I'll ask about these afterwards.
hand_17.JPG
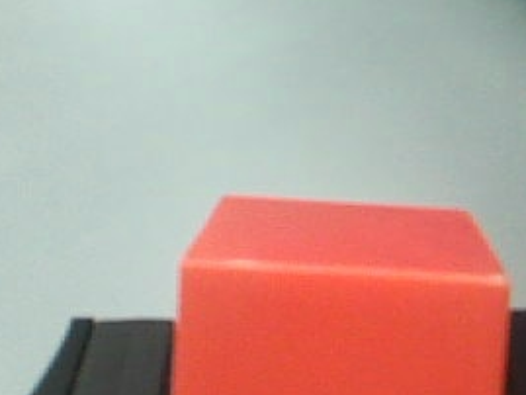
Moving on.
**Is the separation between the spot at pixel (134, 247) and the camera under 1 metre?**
Nope.

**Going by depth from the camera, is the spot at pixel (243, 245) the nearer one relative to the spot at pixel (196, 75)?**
Yep.

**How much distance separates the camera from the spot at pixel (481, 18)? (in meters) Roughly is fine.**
1.4 metres.

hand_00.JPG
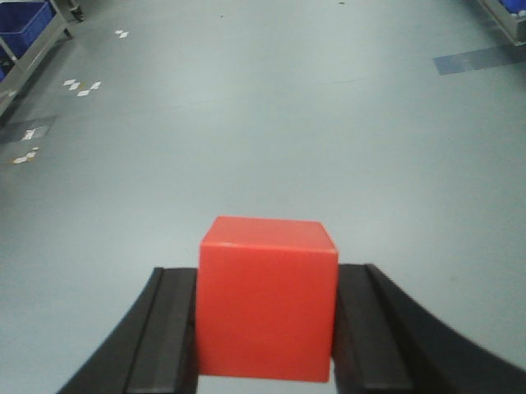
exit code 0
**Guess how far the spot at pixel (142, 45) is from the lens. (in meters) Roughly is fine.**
2.7 metres.

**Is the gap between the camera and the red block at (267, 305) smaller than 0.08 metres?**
Nope.

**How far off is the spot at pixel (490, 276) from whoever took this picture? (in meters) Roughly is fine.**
1.1 metres.

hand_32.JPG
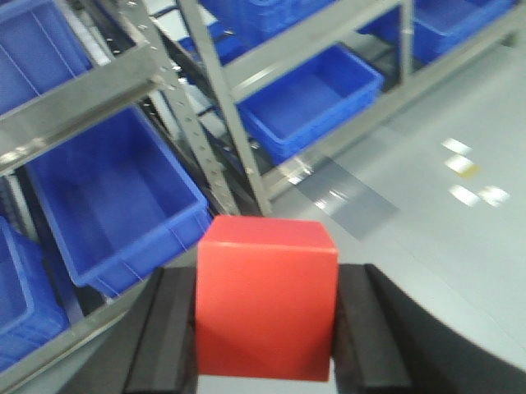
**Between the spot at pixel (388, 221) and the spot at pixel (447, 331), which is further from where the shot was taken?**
The spot at pixel (388, 221).

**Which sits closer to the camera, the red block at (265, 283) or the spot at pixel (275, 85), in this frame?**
The red block at (265, 283).

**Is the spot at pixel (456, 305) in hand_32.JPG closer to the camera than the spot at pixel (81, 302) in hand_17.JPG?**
Yep.

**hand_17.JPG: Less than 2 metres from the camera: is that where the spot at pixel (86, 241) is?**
Yep.

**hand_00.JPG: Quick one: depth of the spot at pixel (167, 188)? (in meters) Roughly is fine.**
1.6 metres.

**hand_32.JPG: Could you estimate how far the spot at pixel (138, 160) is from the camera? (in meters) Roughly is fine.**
1.4 metres.

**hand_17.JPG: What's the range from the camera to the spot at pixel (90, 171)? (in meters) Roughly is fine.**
1.3 metres.

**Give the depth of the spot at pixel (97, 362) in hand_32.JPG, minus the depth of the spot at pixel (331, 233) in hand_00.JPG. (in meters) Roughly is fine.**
-1.2 metres.

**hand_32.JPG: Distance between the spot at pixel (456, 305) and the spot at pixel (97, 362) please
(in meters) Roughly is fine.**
1.1 metres.

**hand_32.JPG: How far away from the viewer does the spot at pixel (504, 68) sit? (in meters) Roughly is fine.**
1.7 metres.

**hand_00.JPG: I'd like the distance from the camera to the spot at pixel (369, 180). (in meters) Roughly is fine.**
1.4 metres.

